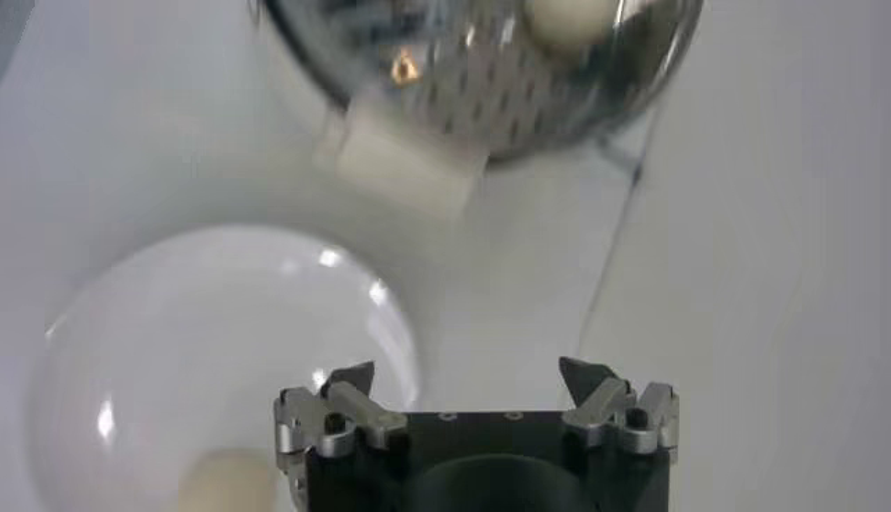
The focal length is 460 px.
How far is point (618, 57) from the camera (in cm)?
33.4
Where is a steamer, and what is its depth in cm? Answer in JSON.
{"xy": [474, 70], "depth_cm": 32.4}
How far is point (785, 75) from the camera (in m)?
0.666
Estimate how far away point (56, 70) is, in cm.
34.2
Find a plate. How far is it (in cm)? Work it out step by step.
Pixel: (224, 348)
Edge pixels: (153, 245), (240, 447)
Apparent size = √((240 - 153)² + (447 - 245)²) = 220 px
Physical size ≈ 19.5 cm
Depth = focal length × physical size / apparent size = 460 × 19.5 / 220 = 40.8 cm
